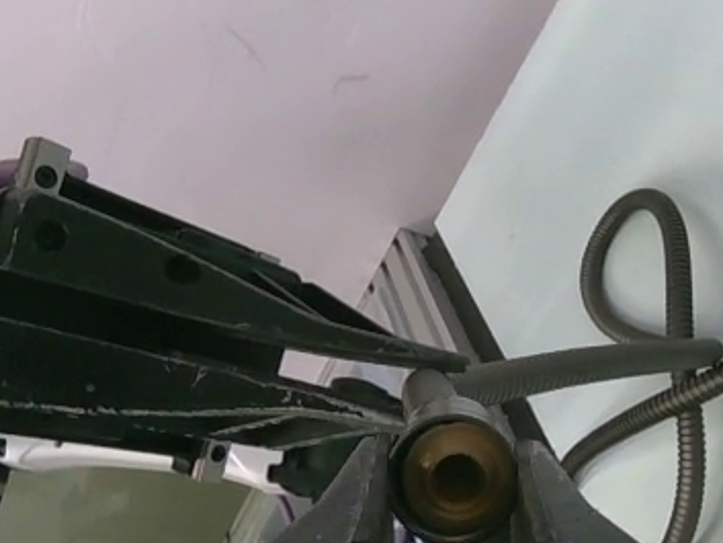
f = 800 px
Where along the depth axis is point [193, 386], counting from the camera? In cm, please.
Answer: 22.1 centimetres
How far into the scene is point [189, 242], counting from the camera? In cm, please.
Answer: 25.2 centimetres
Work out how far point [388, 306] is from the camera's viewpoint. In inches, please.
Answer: 32.5 inches
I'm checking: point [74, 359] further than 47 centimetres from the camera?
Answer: no
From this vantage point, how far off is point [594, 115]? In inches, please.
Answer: 23.3 inches
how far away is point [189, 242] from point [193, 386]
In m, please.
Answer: 0.051 metres
